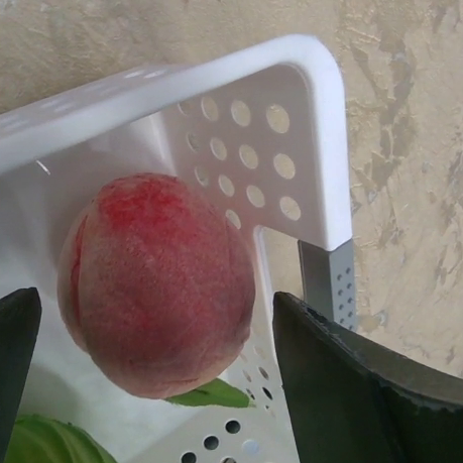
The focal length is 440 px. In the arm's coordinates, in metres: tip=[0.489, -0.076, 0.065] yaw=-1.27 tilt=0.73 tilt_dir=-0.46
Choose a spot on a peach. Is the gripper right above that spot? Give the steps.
Peach: at (156, 291)
Going straight down, the gripper lands at: (154, 299)
Offset right in the image ≈ -0.010 m
Offset up in the image ≈ 0.014 m
Image right, in the arm's axes = (cos(yaw), sin(yaw)) = (cos(-1.27), sin(-1.27)) = (0.296, -0.955)
Image up, in the arm's axes = (-sin(yaw), cos(yaw)) = (0.955, 0.296)
Move = offset right × image right + offset up × image up = -0.010 × (0.296, -0.955) + 0.014 × (0.955, 0.296) = (0.010, 0.014) m
New position = tip + move = (0.489, -0.076) + (0.010, 0.014) = (0.499, -0.062) m
Distance to move = √(0.010² + 0.014²) = 0.017 m
Lined up (within 0.02 m)? 0.017 < 0.02, so yes
